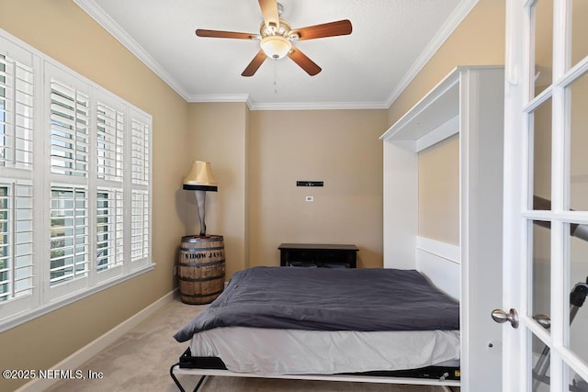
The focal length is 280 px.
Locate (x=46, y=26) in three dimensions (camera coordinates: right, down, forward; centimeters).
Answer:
(-161, -110, 181)

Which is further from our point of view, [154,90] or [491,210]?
[154,90]

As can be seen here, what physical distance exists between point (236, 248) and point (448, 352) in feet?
9.14

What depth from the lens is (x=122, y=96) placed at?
2549 mm

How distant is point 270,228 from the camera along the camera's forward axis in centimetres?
414

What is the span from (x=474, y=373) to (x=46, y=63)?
10.1 feet

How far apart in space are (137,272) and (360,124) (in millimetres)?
3393

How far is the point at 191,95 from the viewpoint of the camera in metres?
3.84

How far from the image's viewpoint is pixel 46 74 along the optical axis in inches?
70.2

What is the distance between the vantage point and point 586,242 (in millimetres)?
669

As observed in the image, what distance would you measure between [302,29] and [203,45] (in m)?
1.20

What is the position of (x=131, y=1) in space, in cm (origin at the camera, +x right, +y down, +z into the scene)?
(-121, -145, 208)

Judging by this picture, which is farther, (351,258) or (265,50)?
(351,258)

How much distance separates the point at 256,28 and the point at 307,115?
1.84 m

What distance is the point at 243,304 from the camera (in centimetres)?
191

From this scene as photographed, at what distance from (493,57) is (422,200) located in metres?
1.51

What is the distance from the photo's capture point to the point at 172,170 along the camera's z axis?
11.4 ft

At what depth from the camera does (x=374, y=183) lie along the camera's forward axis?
13.4 feet

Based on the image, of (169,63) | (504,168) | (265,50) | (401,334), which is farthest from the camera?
(169,63)

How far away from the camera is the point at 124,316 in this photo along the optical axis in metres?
2.55

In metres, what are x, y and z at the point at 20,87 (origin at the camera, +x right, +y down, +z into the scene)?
(-1.61, -0.64, 1.64)

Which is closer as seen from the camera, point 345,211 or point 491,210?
point 491,210

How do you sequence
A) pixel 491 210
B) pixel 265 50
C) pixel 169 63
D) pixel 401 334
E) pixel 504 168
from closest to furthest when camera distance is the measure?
1. pixel 504 168
2. pixel 491 210
3. pixel 401 334
4. pixel 265 50
5. pixel 169 63
